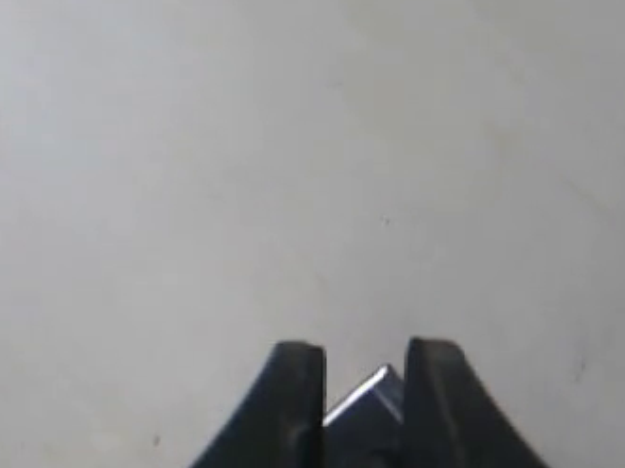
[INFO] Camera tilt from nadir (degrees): 14 degrees
